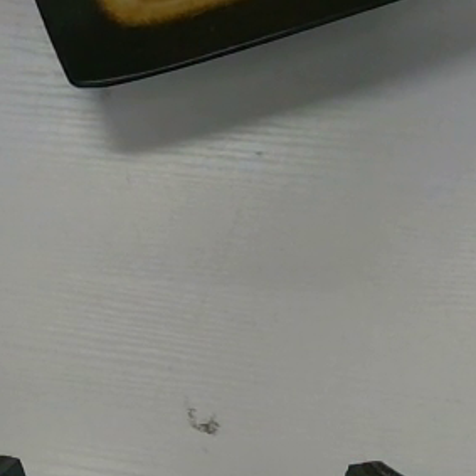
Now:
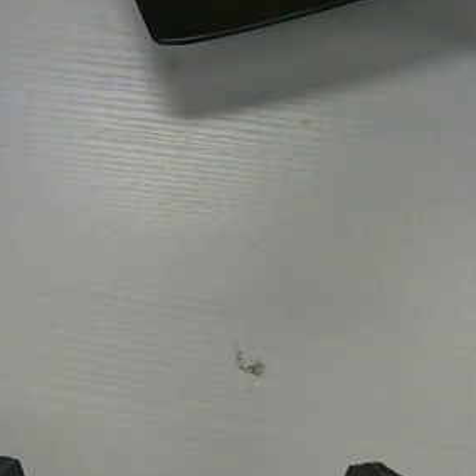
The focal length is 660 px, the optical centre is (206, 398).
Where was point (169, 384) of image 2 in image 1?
[117, 443]
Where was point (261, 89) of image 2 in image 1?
[207, 118]
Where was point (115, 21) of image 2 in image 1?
[41, 43]
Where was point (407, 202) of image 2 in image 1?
[373, 242]
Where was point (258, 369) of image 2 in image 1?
[211, 426]
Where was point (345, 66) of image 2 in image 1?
[302, 88]
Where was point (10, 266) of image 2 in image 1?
out of view
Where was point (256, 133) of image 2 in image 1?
[203, 168]
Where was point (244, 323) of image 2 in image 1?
[196, 378]
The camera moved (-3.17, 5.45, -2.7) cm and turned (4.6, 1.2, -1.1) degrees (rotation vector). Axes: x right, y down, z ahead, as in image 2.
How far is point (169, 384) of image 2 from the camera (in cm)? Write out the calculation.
In image 1: (117, 443)
Lens distortion: small
Without the rotation = (117, 443) rotated by (-4.6, -1.2, 1.1) degrees = (101, 495)
Shift in y = 495 − 384 = 111 px
Pixels from centre = 495 − 398 = 97 px
Depth = (focal length × move down − pixels from centre × move ahead) ÷ shift = (660 × 5.45 − 97 × (-2.7)) ÷ 111 = (3597 − (-261.9)) ÷ 111 = 3858.9 ÷ 111 = 34.8 cm
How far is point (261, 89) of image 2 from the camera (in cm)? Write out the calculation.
In image 1: (207, 118)
Lens distortion: small
Without the rotation = (207, 118) rotated by (-4.6, -1.2, 1.1) degrees = (198, 179)
Shift in y = 179 − 89 = 90 px
Pixels from centre = 179 − 398 = -219 px
Depth = (focal length × move down − pixels from centre × move ahead) ÷ shift = (660 × 5.45 − (-219) × (-2.7)) ÷ 90 = (3597 − 591.3) ÷ 90 = 3005.7 ÷ 90 = 33.4 cm
